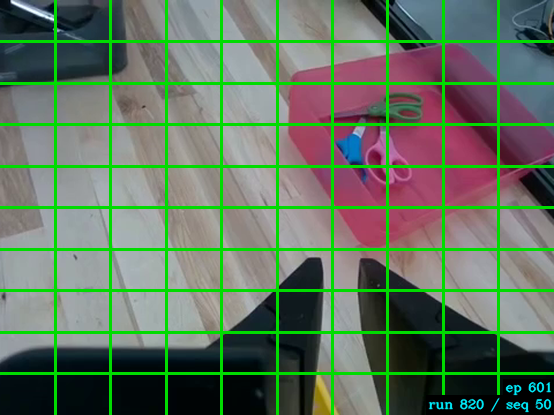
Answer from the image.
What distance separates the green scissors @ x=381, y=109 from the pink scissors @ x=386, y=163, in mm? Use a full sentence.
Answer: A string stretched from the green scissors @ x=381, y=109 to the pink scissors @ x=386, y=163 would measure 83 millimeters.
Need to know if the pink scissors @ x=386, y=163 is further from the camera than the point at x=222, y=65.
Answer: no
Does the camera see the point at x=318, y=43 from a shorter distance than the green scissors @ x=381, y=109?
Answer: no
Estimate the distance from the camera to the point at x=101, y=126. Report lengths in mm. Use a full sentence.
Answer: The image puts the point at x=101, y=126 at a depth of 385 millimeters.
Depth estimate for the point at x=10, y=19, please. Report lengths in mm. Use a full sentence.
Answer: Relative to the camera, the point at x=10, y=19 sits at a depth of 435 millimeters.
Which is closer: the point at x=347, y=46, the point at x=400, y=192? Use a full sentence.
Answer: Between the point at x=347, y=46 and the point at x=400, y=192, the one that comes first in depth is the point at x=400, y=192.
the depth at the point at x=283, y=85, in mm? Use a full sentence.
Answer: Along the camera's viewing axis, the point at x=283, y=85 is 462 millimeters out.
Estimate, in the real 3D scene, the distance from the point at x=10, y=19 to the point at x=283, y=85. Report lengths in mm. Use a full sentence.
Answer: The straight-line distance between the point at x=10, y=19 and the point at x=283, y=85 is 308 millimeters.
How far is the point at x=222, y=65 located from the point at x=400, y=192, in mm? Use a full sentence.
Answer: Measured in 3D, the distance from the point at x=222, y=65 to the point at x=400, y=192 is 263 millimeters.
